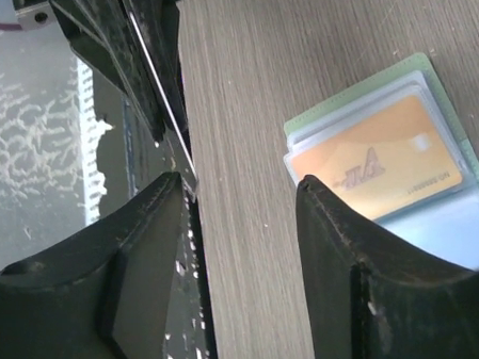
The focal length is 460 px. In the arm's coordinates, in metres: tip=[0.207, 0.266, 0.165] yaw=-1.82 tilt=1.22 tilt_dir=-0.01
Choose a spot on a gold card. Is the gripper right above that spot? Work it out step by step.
Gold card: pixel (384, 164)
Where the gripper would land: (382, 216)
Gap right in the picture ≈ 0.010 m
Gap up in the picture ≈ 0.027 m
Picture right, in the arm's axes = (cos(yaw), sin(yaw)) = (cos(-1.82), sin(-1.82)) = (-0.247, -0.969)
Picture up, in the arm's axes = (-sin(yaw), cos(yaw)) = (0.969, -0.247)
Move = gap right × picture right + gap up × picture up = 0.010 × (-0.247, -0.969) + 0.027 × (0.969, -0.247) = (0.024, -0.016) m
Target = tip + move = (0.207, 0.266) + (0.024, -0.016) = (0.231, 0.250) m
Length of the move = √(0.024² + (-0.016)²) = 0.029 m
Lined up (within 0.02 m)? 0.029 ≥ 0.02, so no
